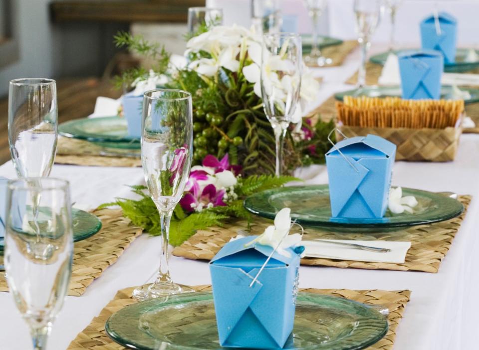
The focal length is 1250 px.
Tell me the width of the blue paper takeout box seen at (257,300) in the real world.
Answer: 0.08 m
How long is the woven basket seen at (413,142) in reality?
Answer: 0.20 m
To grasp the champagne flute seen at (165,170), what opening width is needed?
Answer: 0.05 m
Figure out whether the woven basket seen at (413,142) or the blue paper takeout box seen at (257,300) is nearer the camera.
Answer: the blue paper takeout box
